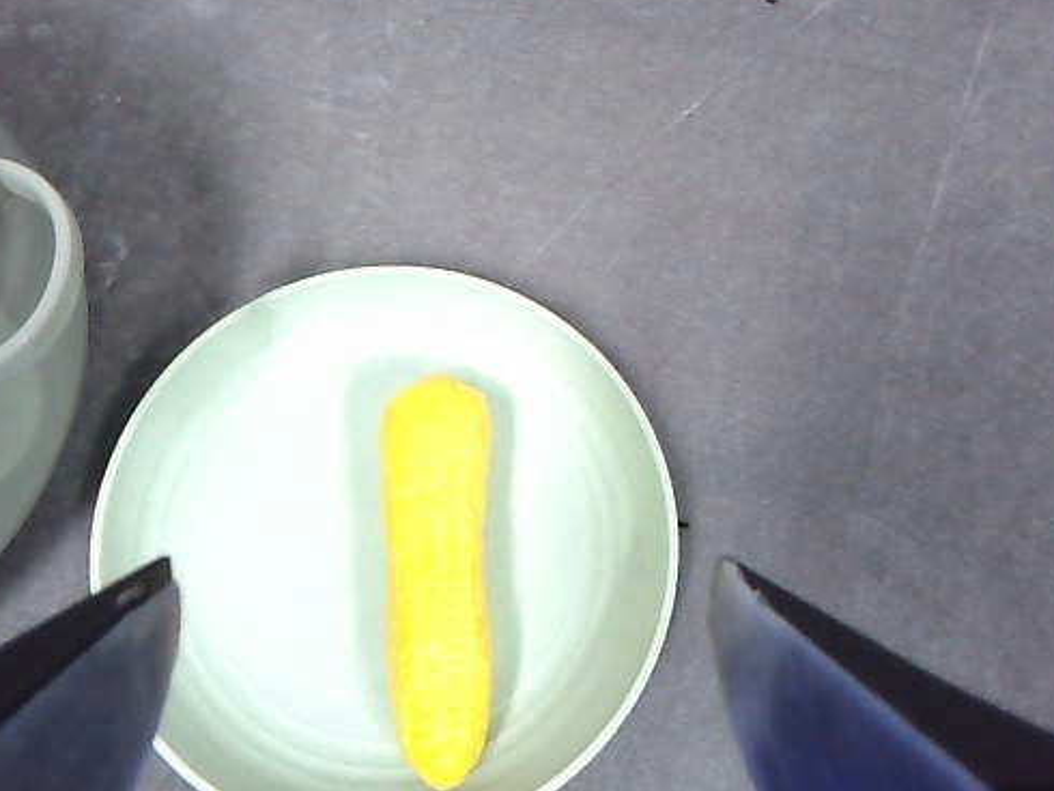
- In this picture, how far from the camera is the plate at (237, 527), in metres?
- approximately 0.359 m
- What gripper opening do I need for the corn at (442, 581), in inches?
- approximately 1.3 in
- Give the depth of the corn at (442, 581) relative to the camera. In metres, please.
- approximately 0.316 m
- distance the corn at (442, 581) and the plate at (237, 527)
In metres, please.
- approximately 0.088 m
